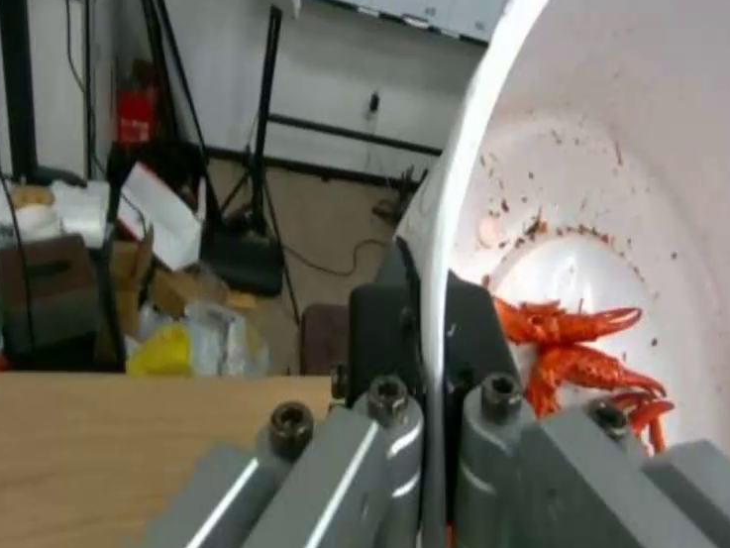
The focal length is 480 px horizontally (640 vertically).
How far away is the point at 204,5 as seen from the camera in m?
2.540

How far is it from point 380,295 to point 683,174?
17.1 centimetres

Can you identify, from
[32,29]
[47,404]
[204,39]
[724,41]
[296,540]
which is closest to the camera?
[296,540]

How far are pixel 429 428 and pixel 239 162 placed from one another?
9.789 ft

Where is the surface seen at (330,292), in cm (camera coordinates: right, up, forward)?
(-16.5, -6.7, 233.3)

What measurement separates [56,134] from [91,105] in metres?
0.127

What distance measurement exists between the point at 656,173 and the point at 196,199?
90.15 inches

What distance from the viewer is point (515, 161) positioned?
0.680ft

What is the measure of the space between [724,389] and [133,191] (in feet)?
5.916

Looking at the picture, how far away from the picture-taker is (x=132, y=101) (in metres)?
2.292

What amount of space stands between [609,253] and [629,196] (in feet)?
0.071

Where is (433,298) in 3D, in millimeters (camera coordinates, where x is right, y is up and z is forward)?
(17, -5, 120)

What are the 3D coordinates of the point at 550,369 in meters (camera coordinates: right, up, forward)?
(0.079, -0.031, 0.206)

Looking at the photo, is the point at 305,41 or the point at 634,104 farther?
the point at 305,41

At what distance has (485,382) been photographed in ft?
0.345

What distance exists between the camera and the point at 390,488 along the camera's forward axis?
0.098 meters

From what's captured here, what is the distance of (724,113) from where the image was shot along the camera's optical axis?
0.204 meters

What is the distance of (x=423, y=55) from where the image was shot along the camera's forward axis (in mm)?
2904

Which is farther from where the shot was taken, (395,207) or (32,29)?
(395,207)

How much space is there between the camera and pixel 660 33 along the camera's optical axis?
189 mm

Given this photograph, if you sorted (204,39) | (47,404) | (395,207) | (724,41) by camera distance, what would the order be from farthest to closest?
(395,207) > (204,39) > (47,404) > (724,41)

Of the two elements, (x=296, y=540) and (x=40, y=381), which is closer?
(x=296, y=540)

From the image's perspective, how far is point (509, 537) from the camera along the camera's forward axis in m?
0.101
